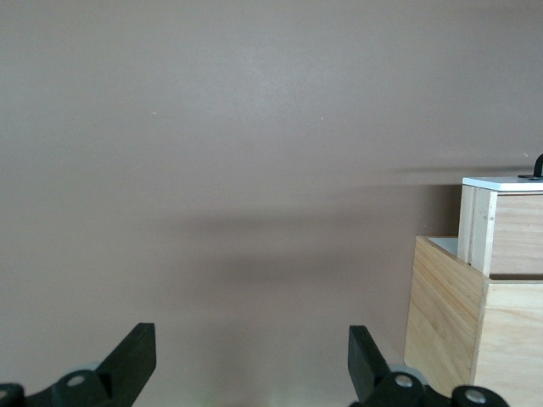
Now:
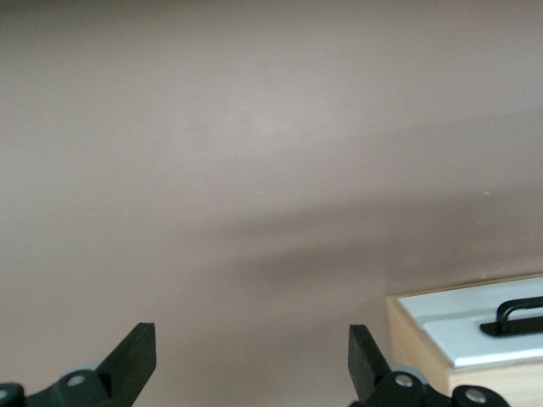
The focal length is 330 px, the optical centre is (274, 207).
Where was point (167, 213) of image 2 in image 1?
[229, 122]
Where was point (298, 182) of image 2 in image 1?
[358, 113]
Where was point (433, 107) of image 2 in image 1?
[496, 62]
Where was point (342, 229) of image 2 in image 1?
[389, 165]
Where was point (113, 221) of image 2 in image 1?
[175, 122]
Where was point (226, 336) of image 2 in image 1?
[263, 250]
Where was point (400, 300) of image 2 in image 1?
[431, 239]
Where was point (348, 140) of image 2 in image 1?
[412, 81]
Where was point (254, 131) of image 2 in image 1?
[326, 56]
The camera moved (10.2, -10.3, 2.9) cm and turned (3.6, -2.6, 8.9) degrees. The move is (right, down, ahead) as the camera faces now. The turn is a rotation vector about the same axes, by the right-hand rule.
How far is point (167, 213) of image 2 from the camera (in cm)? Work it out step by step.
Same point in image 1: (229, 122)
Lens distortion: small
Corrected for the turn = (229, 122) rotated by (-3.6, 2.6, -8.9) degrees = (234, 151)
Disparity in x = 234 - 167 = 67 px
Pixels from centre = 234 - 274 = -40 px
Depth = (focal length * move right - pixels from centre * move ahead) / disparity = (330 * 10.2 - (-40) * 2.9) / 67 = (3366 - (-116)) / 67 = 3482 / 67 = 52.0 cm
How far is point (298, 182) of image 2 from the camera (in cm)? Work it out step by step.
Same point in image 1: (358, 113)
Lens distortion: small
Corrected for the turn = (358, 113) rotated by (-3.6, 2.6, -8.9) degrees = (359, 121)
Disparity in x = 359 - 298 = 61 px
Pixels from centre = 359 - 274 = 85 px
Depth = (focal length * move right - pixels from centre * move ahead) / disparity = (330 * 10.2 - 85 * 2.9) / 61 = (3366 - 246.5) / 61 = 3119.5 / 61 = 51.1 cm
